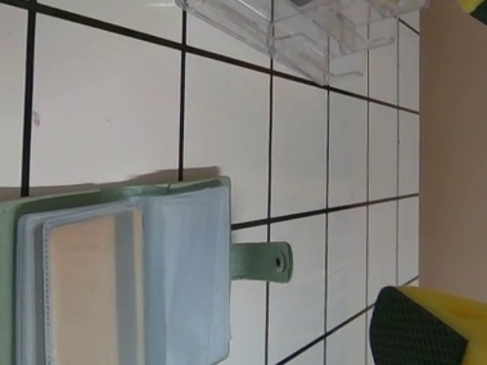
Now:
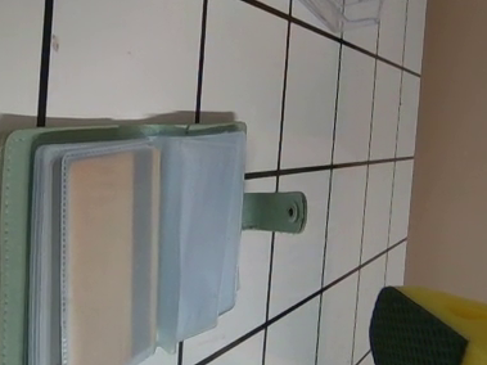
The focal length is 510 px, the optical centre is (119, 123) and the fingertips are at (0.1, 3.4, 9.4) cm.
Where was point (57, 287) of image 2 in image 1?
[41, 347]
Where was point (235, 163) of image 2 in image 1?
[219, 217]
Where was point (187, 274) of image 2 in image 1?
[173, 328]
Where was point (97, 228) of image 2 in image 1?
[79, 288]
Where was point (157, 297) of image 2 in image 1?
[144, 352]
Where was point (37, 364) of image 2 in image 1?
out of view
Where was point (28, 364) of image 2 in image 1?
out of view
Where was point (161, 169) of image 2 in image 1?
[143, 228]
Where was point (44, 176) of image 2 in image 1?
[26, 243]
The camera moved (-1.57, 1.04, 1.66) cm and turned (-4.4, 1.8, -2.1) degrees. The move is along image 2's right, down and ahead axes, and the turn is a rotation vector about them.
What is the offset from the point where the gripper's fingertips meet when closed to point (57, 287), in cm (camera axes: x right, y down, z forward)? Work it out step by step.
In image 1: (41, 347)
Lens distortion: small
Without the rotation = (41, 347) rotated by (4.4, -1.8, 2.1) degrees = (20, 300)
Parallax in x = 20 - 57 = -37 px
Pixels from centre = 20 - 119 = -99 px
Depth = (focal length * move right - pixels from centre * move ahead) / parallax = (510 * (-1.57) - (-99) * 1.66) / (-37) = (-800.7 - (-164.34)) / (-37) = -636.36 / (-37) = 17.2 cm
Right of the camera = (x - centre x) * depth / focal length = (57 - 119) * 17.2 / 510 = -2.1 cm
Down from the camera = (y - centre y) * depth / focal length = (287 - 123) * 17.2 / 510 = 5.5 cm
From the fingertips = (right, down, depth) - fingertips = (-2.1, 5.5, 17.2) - (0.1, 3.4, 9.4) = (-2.2, 2.1, 7.8) cm
Would the fingertips close on that exact spot? no
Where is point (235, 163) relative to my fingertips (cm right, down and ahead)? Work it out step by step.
In image 1: (219, 217)
Lens distortion: small
Without the rotation = (219, 217) rotated by (4.4, -1.8, 2.1) degrees = (199, 180)
Parallax in x = 199 - 235 = -36 px
Pixels from centre = 199 - 119 = 80 px
Depth = (focal length * move right - pixels from centre * move ahead) / parallax = (510 * (-1.57) - 80 * 1.66) / (-36) = (-800.7 - 132.8) / (-36) = -933.5 / (-36) = 25.9 cm
Right of the camera = (x - centre x) * depth / focal length = (235 - 119) * 25.9 / 510 = 5.9 cm
Down from the camera = (y - centre y) * depth / focal length = (163 - 123) * 25.9 / 510 = 2.0 cm
From the fingertips = (right, down, depth) - fingertips = (5.9, 2.0, 25.9) - (0.1, 3.4, 9.4) = (5.8, -1.4, 16.5) cm
Would the fingertips close on that exact spot? no
